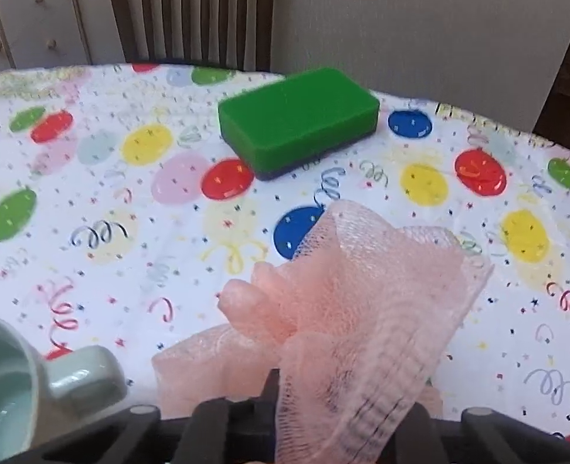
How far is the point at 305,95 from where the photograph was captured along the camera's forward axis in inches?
12.39

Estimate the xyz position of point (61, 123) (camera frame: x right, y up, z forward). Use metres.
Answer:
(-0.205, 0.103, 0.355)

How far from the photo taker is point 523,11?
2.706 feet

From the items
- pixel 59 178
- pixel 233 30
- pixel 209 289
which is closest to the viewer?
pixel 209 289

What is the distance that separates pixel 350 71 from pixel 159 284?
956 millimetres

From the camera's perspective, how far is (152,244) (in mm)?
268

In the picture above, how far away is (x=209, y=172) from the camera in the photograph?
0.307m

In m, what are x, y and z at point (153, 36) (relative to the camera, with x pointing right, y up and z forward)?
(-0.344, 0.512, 1.018)

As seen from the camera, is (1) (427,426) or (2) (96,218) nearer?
(1) (427,426)

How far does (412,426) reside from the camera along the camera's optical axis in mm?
80

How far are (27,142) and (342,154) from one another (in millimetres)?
278

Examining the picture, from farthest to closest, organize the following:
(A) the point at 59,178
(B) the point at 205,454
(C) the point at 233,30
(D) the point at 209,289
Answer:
(C) the point at 233,30, (A) the point at 59,178, (D) the point at 209,289, (B) the point at 205,454

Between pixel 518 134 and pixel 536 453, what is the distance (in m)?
0.350

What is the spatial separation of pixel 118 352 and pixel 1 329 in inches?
3.15

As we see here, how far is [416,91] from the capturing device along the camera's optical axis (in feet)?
3.506

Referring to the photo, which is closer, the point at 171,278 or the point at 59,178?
the point at 171,278

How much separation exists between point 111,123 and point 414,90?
0.907 meters

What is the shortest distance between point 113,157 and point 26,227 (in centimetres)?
8.7

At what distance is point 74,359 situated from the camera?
15.2cm

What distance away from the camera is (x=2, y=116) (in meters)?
0.372

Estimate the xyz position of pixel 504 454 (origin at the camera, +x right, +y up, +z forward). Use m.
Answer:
(0.039, -0.039, 0.063)

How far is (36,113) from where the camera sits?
0.369 meters

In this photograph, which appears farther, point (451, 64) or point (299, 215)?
point (451, 64)
